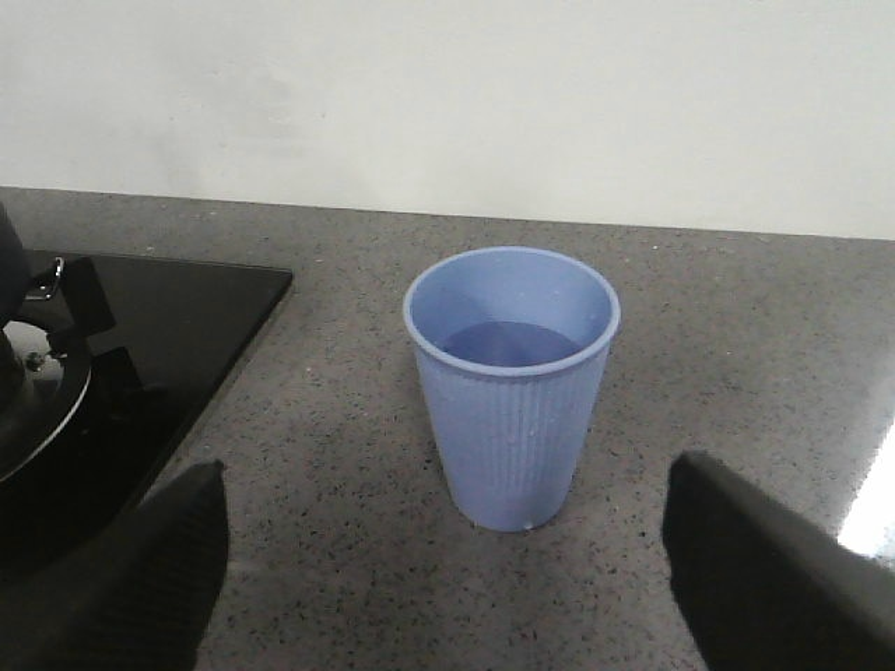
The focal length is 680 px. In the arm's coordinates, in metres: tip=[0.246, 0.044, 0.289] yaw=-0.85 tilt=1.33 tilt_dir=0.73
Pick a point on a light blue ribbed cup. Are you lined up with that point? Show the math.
Light blue ribbed cup: pixel (511, 385)
Going straight down, the gripper lands: below the picture
Offset right in the picture ≈ 0.017 m
Offset up in the picture ≈ 0.101 m
Picture right, in the arm's axes = (cos(yaw), sin(yaw)) = (cos(-0.85), sin(-0.85)) = (0.660, -0.751)
Picture up, in the arm's axes = (-sin(yaw), cos(yaw)) = (0.751, 0.660)
Move = offset right × picture right + offset up × picture up = 0.017 × (0.660, -0.751) + 0.101 × (0.751, 0.660) = (0.087, 0.054) m
Target = tip + move = (0.246, 0.044) + (0.087, 0.054) = (0.333, 0.098) m
Length of the move = √(0.087² + 0.054²) = 0.102 m
Lined up (within 0.02 m)? 0.102 ≥ 0.02, so no
